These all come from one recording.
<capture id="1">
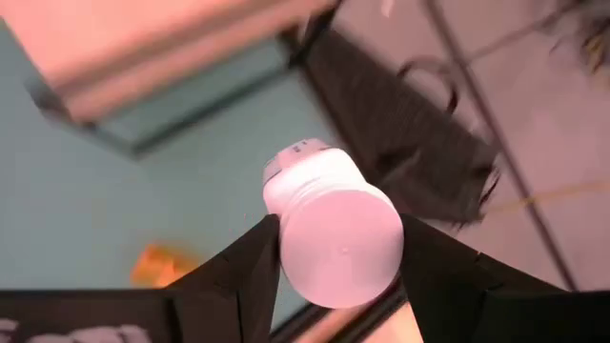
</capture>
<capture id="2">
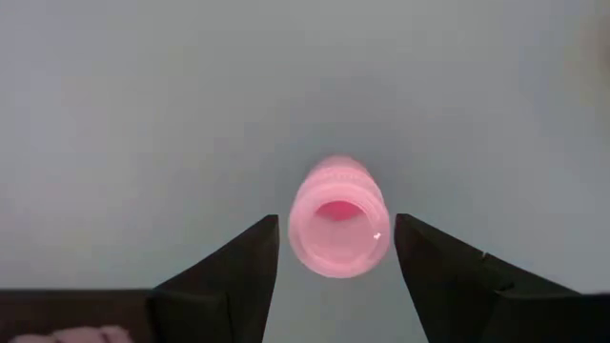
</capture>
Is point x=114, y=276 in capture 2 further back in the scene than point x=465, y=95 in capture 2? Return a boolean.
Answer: True
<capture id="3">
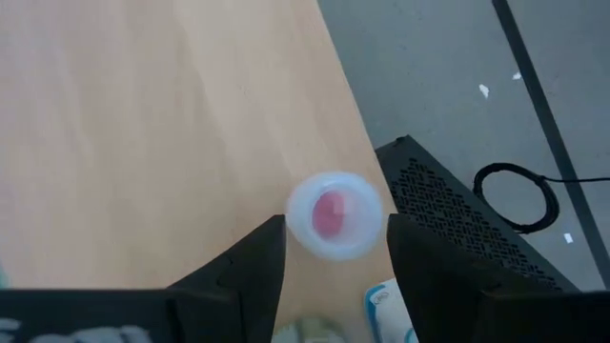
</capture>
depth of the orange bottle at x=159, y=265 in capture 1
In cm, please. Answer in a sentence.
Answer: The camera is 28.6 centimetres from the orange bottle at x=159, y=265 in capture 1.
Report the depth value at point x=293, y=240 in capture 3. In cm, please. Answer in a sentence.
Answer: I'd estimate 16.8 centimetres.
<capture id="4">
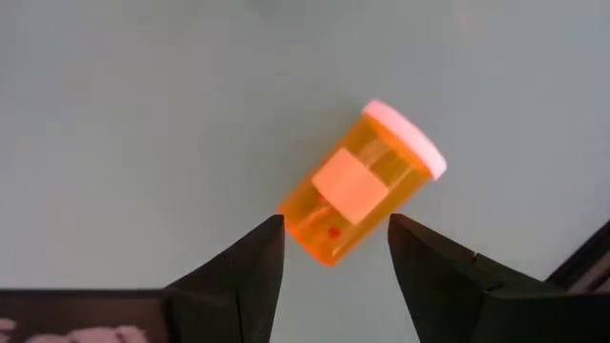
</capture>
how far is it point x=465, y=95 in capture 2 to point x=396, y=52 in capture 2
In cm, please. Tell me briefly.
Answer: Just about 3.6 centimetres.
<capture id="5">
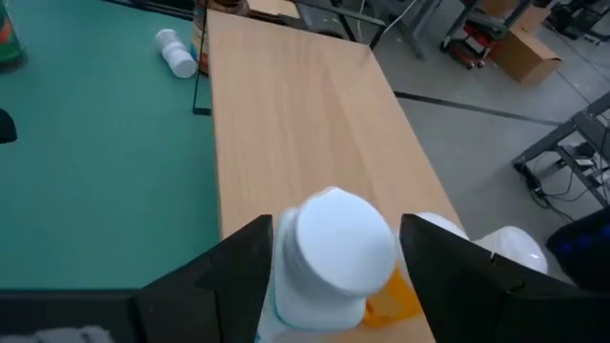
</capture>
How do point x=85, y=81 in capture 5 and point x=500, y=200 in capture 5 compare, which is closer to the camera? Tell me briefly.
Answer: point x=85, y=81 in capture 5
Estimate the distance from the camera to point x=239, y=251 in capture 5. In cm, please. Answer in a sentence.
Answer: The camera is 7.6 centimetres from point x=239, y=251 in capture 5.
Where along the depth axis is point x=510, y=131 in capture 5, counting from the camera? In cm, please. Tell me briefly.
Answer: About 265.1 centimetres.
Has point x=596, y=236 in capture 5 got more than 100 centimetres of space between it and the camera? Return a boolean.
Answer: True
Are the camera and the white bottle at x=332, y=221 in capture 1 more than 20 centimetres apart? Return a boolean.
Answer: False
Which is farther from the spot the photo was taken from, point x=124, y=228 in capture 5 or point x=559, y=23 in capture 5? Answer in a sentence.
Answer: It's point x=559, y=23 in capture 5.
